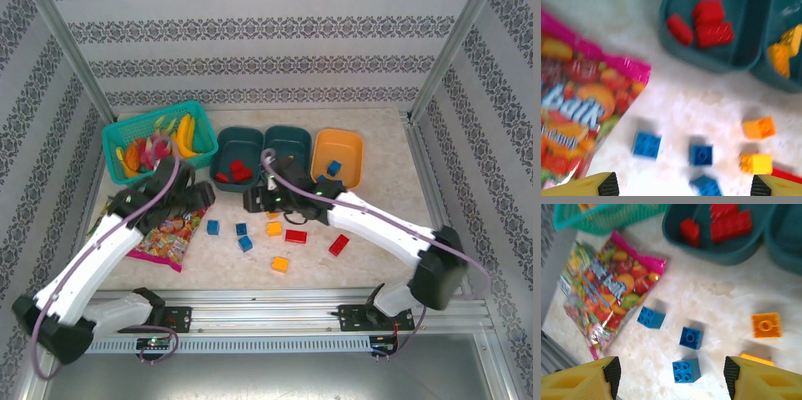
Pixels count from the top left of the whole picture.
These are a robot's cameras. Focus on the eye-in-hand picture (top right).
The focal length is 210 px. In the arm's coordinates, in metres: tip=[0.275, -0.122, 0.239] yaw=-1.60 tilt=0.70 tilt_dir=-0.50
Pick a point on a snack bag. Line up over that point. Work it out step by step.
Snack bag: at (560, 111)
Where the gripper would land: (629, 154)
Gap right in the picture ≈ -0.085 m
Gap up in the picture ≈ 0.051 m
Picture right, in the arm's axes = (cos(yaw), sin(yaw)) = (cos(-1.60), sin(-1.60)) = (-0.029, -1.000)
Picture up, in the arm's axes = (-sin(yaw), cos(yaw)) = (1.000, -0.029)
Move = gap right · picture right + gap up · picture up = -0.085 · (-0.029, -1.000) + 0.051 · (1.000, -0.029) = (0.053, 0.084) m
Goal = tip + move = (0.275, -0.122) + (0.053, 0.084) = (0.328, -0.038) m
Length of the move = √(0.053² + 0.084²) = 0.099 m
Lined up before the move (within 0.02 m)? 0.099 ≥ 0.02, so no
